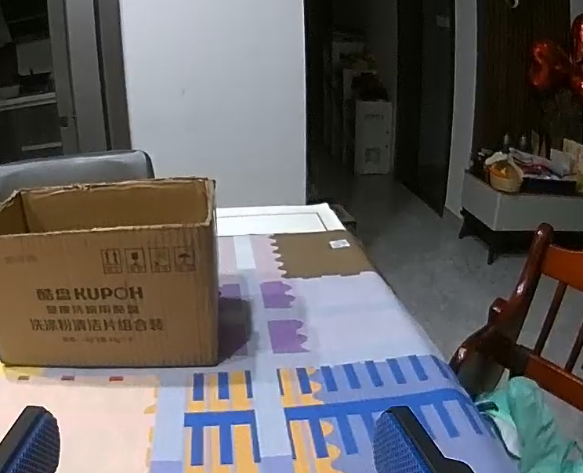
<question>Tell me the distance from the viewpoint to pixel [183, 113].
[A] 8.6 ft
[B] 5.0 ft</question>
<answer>B</answer>
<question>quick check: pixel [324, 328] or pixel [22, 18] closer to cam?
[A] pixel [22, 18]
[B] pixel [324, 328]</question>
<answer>B</answer>
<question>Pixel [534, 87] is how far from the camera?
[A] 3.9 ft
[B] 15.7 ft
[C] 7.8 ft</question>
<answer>C</answer>
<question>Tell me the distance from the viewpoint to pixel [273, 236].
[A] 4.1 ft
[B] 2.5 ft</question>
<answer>B</answer>
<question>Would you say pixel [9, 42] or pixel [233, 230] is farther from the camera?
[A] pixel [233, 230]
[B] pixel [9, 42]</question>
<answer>B</answer>
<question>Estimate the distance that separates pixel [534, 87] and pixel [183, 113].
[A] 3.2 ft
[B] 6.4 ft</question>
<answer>B</answer>
